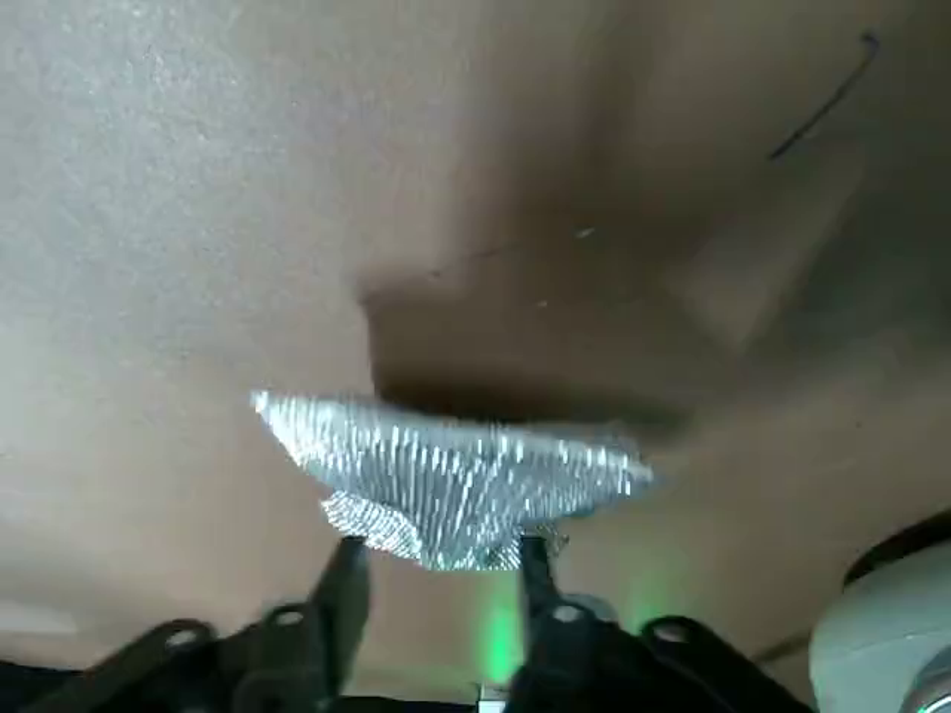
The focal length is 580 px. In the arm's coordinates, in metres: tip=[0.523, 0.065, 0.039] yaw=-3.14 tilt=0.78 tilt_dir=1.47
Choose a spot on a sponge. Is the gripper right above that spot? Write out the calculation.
Sponge: at (448, 468)
Spot straight below the gripper: (445, 560)
Error right in the picture ≈ 0.002 m
Error up in the picture ≈ 0.051 m
Picture right, in the arm's axes = (cos(yaw), sin(yaw)) = (cos(-3.14), sin(-3.14)) = (-1.000, -0.002)
Picture up, in the arm's axes = (-sin(yaw), cos(yaw)) = (0.002, -1.000)
Move = error right × picture right + error up × picture up = 0.002 × (-1.000, -0.002) + 0.051 × (0.002, -1.000) = (-0.002, -0.051) m
Goal = tip + move = (0.523, 0.065) + (-0.002, -0.051) = (0.521, 0.014) m
Distance to move = √((-0.002)² + (-0.051)²) = 0.051 m
Lined up (within 0.02 m)? 0.051 ≥ 0.02, so no
